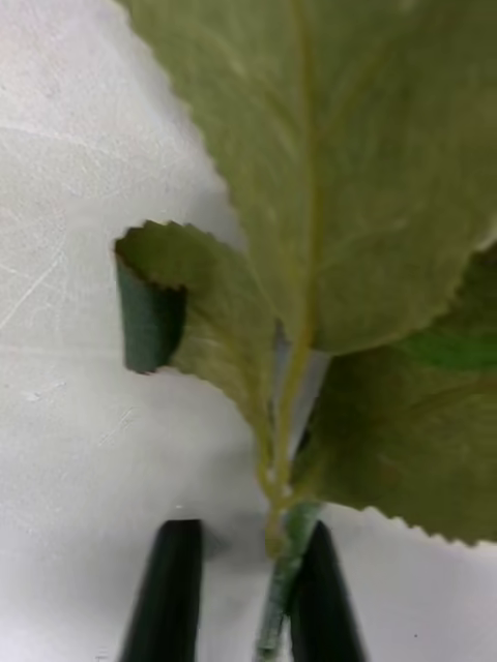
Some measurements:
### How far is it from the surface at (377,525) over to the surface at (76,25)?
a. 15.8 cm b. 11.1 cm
b

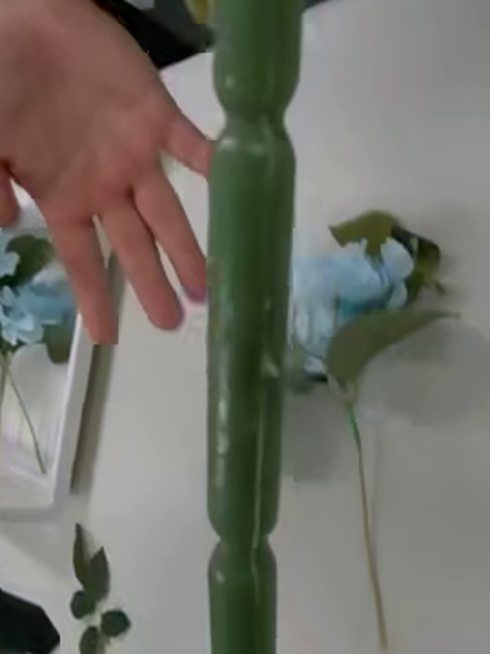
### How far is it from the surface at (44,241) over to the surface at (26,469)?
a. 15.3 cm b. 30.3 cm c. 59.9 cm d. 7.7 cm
b

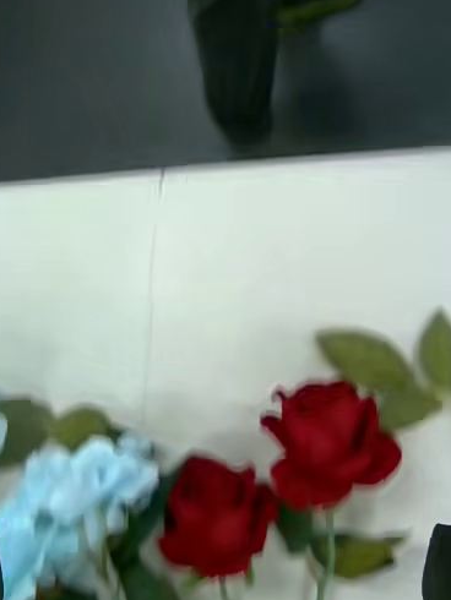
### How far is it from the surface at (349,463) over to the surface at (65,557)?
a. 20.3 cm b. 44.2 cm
a

